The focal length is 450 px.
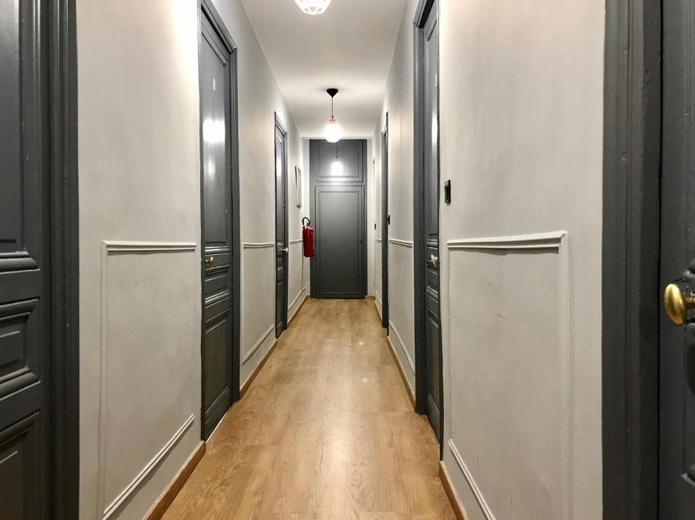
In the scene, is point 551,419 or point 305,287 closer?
point 551,419

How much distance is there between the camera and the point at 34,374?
1073mm

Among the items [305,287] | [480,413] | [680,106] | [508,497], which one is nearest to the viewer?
[680,106]

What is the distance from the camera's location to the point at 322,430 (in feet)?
8.12

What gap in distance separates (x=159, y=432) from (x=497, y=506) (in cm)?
122

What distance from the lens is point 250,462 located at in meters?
2.12

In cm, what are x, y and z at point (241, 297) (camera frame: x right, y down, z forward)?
(-71, 25, 306)

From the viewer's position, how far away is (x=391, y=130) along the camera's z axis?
4.32 meters

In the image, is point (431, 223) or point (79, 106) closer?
point (79, 106)

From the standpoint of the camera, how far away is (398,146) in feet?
12.1

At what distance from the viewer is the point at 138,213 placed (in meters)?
1.56

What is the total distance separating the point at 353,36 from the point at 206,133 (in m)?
1.88

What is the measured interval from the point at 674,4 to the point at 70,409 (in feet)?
4.84

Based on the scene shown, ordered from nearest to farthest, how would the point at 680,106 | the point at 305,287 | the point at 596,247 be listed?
1. the point at 680,106
2. the point at 596,247
3. the point at 305,287

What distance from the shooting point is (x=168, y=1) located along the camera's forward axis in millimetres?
1848

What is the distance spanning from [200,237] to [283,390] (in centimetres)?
142

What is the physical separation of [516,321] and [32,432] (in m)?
1.20

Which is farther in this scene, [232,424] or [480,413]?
[232,424]

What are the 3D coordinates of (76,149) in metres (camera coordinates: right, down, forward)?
(-0.70, -0.29, 1.18)

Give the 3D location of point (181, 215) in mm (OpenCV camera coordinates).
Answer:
(-720, -194, 1966)

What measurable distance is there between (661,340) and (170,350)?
1691 millimetres

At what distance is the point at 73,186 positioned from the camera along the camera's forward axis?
1.17 meters

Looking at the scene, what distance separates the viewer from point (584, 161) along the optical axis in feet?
2.58
